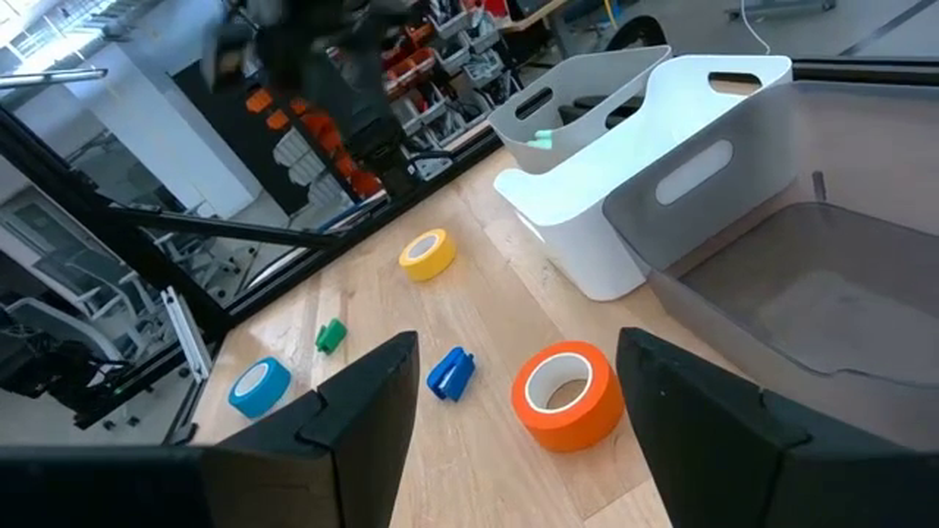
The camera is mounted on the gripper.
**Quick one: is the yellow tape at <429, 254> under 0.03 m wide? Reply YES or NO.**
NO.

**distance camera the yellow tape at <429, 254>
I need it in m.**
0.509

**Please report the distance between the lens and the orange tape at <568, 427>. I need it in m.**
0.254

